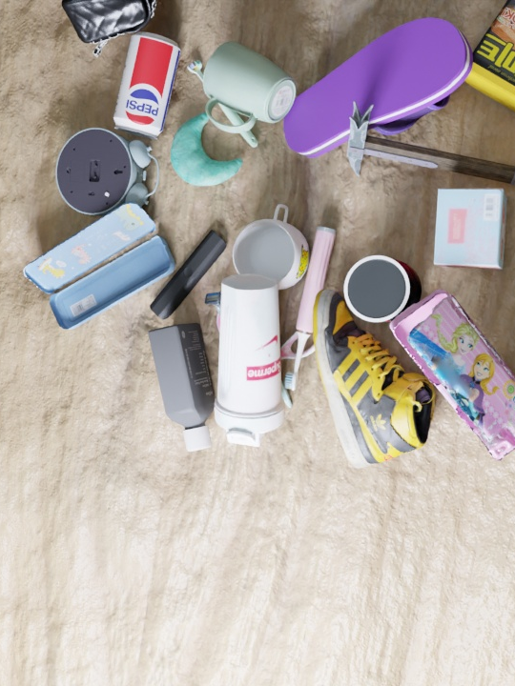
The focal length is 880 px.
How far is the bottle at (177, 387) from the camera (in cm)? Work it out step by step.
Edges: (174, 325), (201, 450)
Real size across the line of sight ≈ 17.8 cm
Apparent size = √((201 - 174)² + (450 - 325)²) = 128 px
Distance from the camera = focal length × real size / apparent size = 880 × 17.8 / 128 = 122.4 cm
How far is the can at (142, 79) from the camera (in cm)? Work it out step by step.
Edges: (157, 35), (136, 133)
Real size across the line of sight ≈ 14.0 cm
Apparent size = √((157 - 136)² + (133 - 35)²) = 100 px
Distance from the camera = focal length × real size / apparent size = 880 × 14.0 / 100 = 123.2 cm
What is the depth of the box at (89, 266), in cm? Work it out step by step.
Edges: (40, 290), (155, 221)
Real size across the line of sight ≈ 19.4 cm
Apparent size = √((155 - 40)² + (290 - 221)²) = 134 px
Distance from the camera = focal length × real size / apparent size = 880 × 19.4 / 134 = 127.4 cm
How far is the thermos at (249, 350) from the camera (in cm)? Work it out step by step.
Edges: (250, 274), (250, 446)
Real size across the line of sight ≈ 22.5 cm
Apparent size = 446 - 274 = 172 px
Distance from the camera = focal length × real size / apparent size = 880 × 22.5 / 172 = 115.1 cm
